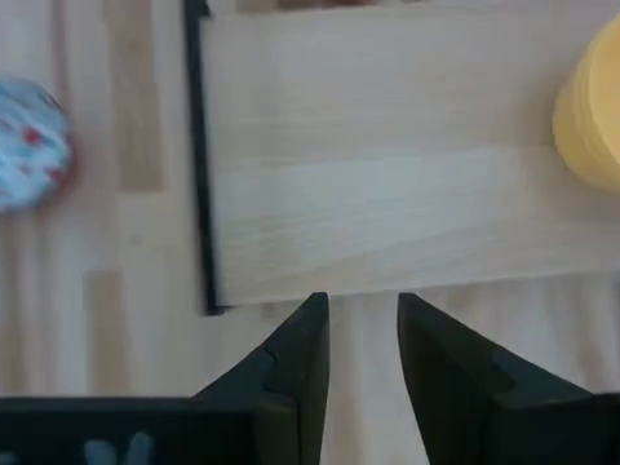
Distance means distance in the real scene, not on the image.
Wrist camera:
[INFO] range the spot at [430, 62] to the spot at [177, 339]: 34 cm.
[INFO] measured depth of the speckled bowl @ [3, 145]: 42 cm.
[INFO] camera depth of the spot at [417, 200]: 28 cm.
